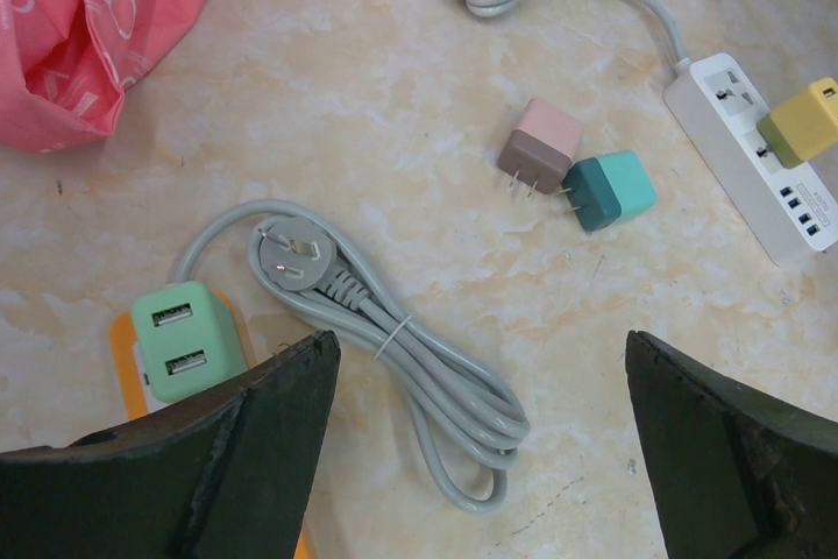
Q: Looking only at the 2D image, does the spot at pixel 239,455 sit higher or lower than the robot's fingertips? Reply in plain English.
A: The spot at pixel 239,455 is lower in the 2D image.
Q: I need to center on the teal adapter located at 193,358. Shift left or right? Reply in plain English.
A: In this image, the teal adapter located at 193,358 sits on the gripper's left.
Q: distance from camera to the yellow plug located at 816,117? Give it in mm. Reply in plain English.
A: Measured from the camera, the yellow plug located at 816,117 is 316 millimetres away.
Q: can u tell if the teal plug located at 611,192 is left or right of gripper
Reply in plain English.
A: The teal plug located at 611,192 is positioned to the gripper's right.
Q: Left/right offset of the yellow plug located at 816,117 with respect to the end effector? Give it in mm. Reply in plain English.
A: The left/right displacement of the yellow plug located at 816,117 relative to the tool tip is 213 millimetres right.
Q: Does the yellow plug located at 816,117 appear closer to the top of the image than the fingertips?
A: Yes.
